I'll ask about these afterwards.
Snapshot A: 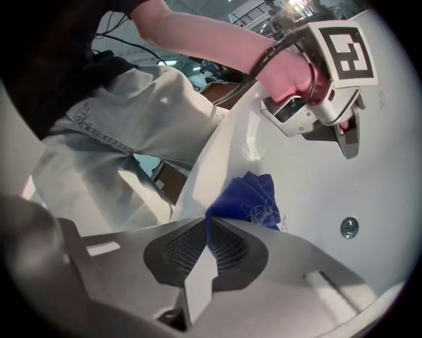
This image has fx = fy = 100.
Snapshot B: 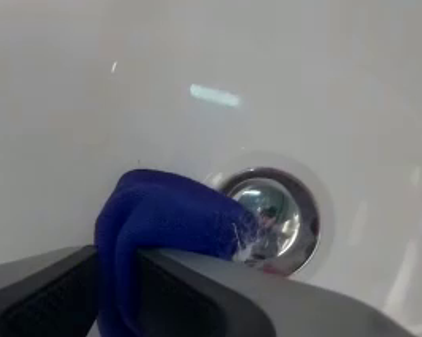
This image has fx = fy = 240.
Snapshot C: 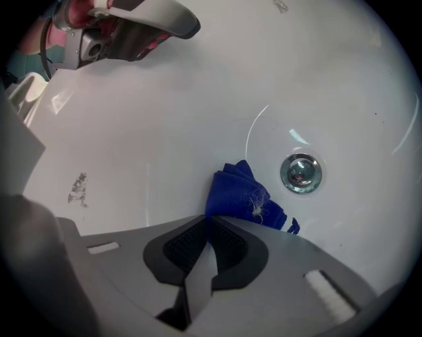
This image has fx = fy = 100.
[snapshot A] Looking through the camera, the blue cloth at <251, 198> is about 11cm away.
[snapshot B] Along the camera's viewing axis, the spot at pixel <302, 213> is 15cm out.
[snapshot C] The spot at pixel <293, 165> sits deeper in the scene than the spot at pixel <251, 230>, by 7cm.
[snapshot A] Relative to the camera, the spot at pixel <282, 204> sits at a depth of 16cm.
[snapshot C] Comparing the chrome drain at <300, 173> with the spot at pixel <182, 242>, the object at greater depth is the chrome drain at <300, 173>.
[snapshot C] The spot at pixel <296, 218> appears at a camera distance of 11cm.
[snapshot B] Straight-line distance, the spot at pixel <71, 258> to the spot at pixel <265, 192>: 11cm.
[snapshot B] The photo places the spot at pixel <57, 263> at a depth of 8cm.
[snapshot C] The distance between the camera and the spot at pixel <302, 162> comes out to 13cm.
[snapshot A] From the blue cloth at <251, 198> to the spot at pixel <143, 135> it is 20cm.
